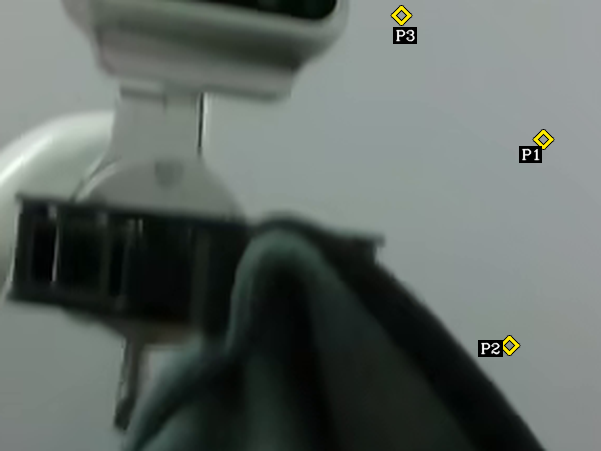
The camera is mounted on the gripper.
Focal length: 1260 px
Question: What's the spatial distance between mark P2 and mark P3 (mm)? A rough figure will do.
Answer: 213 mm.

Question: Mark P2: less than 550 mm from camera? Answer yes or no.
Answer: No.

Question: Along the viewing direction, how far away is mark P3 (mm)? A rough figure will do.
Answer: 786 mm.

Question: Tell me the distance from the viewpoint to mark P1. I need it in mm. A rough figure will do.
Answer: 804 mm.

